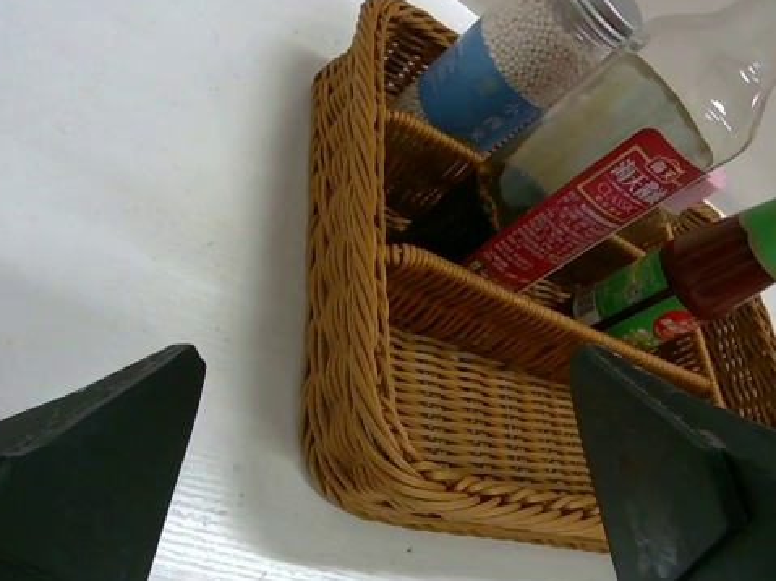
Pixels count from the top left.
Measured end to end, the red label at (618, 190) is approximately 100 millimeters.
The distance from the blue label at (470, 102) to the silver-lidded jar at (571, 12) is 66 millimeters.
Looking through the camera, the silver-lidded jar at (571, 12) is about 291 millimeters away.
